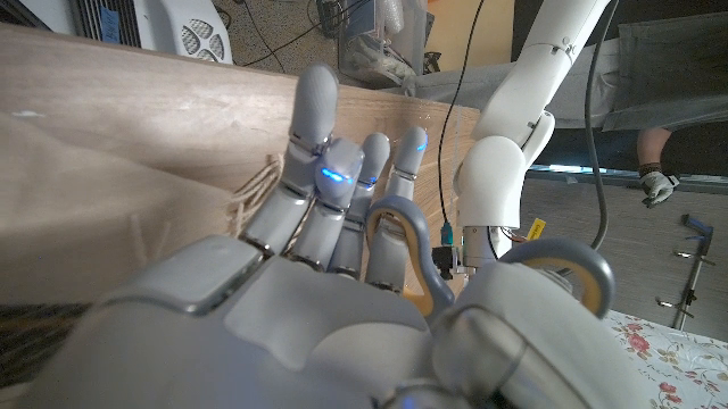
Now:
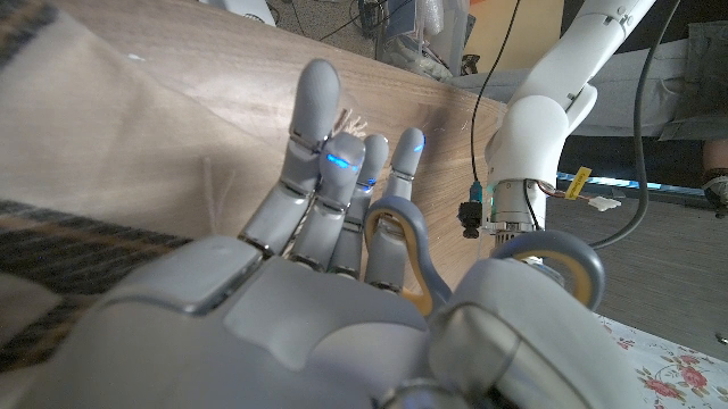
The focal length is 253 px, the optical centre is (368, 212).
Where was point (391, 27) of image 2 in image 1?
[352, 27]
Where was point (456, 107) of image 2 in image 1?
[415, 116]
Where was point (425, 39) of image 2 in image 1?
[387, 37]
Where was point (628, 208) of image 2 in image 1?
[580, 192]
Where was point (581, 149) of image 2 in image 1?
hidden
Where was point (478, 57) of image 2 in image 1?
[439, 54]
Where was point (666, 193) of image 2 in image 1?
[611, 177]
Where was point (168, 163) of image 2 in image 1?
[87, 225]
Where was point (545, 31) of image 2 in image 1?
[503, 26]
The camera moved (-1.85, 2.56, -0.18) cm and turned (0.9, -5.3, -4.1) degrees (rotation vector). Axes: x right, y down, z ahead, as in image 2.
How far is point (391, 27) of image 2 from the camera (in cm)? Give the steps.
In image 1: (352, 27)
Lens distortion: small, but non-square pixels can throw off triangulation
Depth ≈ 128.3 cm
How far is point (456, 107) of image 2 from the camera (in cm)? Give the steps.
In image 1: (415, 116)
Lens distortion: small, but non-square pixels can throw off triangulation
Depth ≈ 42.1 cm
